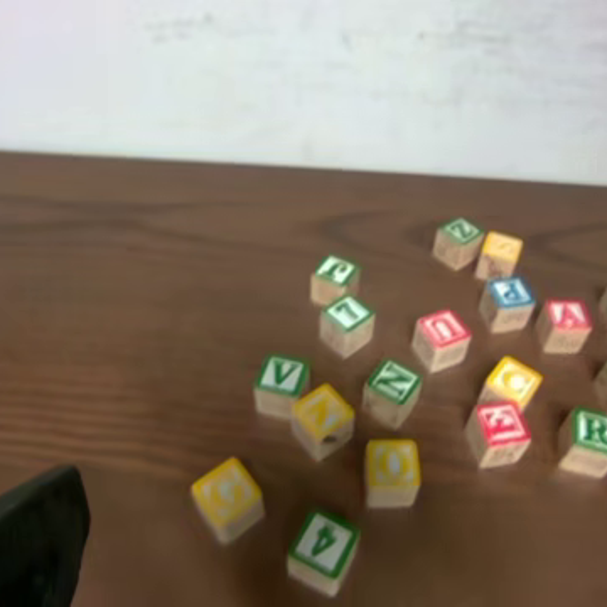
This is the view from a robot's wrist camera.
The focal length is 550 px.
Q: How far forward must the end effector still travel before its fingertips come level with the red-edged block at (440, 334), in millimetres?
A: 275 mm
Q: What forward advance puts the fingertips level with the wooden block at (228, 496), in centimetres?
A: 15.8 cm
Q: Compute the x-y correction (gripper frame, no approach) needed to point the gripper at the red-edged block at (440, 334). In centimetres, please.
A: 6.8 cm to the right; 12.2 cm down
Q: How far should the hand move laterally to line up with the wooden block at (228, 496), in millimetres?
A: 66 mm to the left
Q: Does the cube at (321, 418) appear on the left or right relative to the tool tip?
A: left
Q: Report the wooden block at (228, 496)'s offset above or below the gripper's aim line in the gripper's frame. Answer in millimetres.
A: 160 mm down
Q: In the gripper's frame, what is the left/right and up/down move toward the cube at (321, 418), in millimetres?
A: 16 mm to the left; 144 mm down
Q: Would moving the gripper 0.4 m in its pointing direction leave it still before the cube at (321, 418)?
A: no
